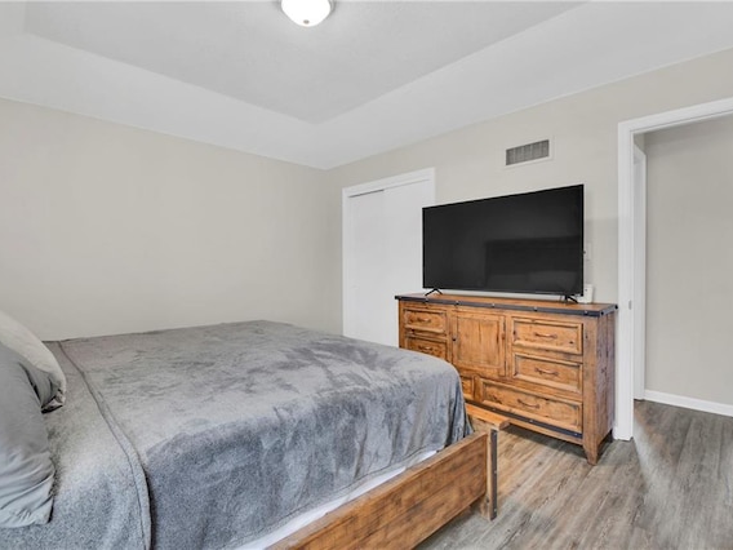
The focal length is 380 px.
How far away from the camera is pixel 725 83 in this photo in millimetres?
2276

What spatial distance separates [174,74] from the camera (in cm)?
280

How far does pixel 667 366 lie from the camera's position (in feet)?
11.0

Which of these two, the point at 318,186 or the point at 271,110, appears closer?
the point at 271,110

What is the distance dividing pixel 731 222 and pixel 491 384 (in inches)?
92.9

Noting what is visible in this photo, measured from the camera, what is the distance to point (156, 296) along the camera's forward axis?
342cm

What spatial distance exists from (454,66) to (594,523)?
2893mm

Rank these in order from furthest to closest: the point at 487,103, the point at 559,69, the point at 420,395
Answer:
the point at 487,103 > the point at 559,69 > the point at 420,395

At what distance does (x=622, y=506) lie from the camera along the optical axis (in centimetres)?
193

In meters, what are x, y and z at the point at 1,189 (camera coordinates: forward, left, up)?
(2.69, 2.65, 0.62)

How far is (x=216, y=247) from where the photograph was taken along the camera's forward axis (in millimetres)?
3810

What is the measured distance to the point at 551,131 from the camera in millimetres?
2944

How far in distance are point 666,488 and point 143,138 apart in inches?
177

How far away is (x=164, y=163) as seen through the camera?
11.3ft

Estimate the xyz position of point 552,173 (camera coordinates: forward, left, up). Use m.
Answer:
(2.94, -1.44, 0.79)

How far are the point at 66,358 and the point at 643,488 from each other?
320 cm

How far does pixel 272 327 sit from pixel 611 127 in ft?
9.35

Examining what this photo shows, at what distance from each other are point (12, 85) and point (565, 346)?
4179mm

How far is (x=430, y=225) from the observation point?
3.49 m

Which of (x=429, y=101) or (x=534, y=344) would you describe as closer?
(x=534, y=344)

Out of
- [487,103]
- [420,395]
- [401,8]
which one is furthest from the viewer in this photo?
[487,103]

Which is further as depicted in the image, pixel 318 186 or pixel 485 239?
pixel 318 186

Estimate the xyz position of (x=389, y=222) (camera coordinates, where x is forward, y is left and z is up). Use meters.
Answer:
(4.27, -0.25, 0.59)
